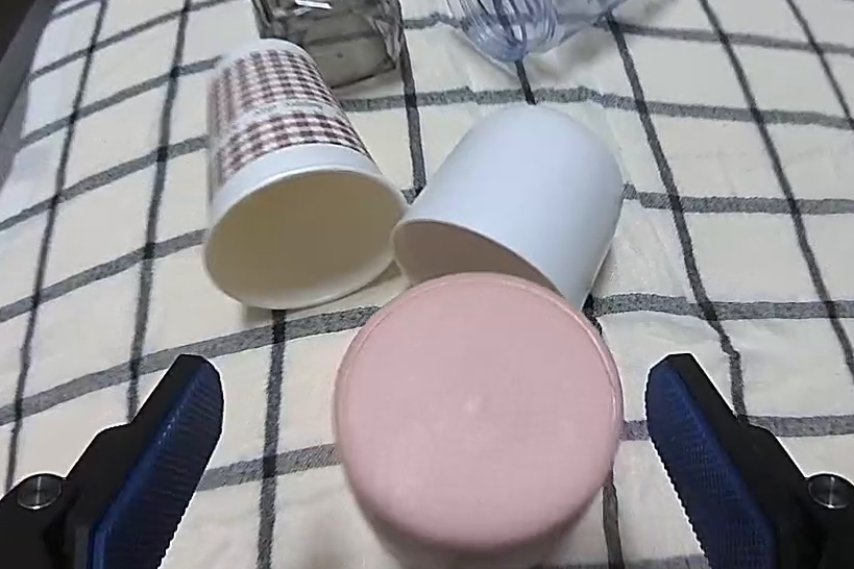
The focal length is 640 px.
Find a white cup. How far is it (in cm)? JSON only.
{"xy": [527, 195], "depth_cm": 19.8}
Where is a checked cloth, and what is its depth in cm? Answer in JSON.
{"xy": [805, 216], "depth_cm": 26.0}
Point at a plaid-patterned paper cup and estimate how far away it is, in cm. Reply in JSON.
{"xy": [285, 175], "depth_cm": 19.5}
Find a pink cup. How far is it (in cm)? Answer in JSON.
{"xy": [480, 440], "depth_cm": 11.5}
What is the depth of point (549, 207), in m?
0.196
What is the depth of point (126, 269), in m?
0.258
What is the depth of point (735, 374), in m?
0.224
